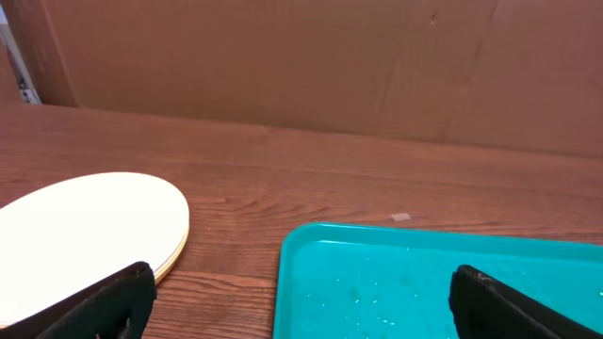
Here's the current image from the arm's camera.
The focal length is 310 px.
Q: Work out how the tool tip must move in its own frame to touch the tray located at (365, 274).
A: 2.5 inches to the right, 6.2 inches down, 6.3 inches forward
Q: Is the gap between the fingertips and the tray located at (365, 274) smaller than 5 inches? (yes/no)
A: No
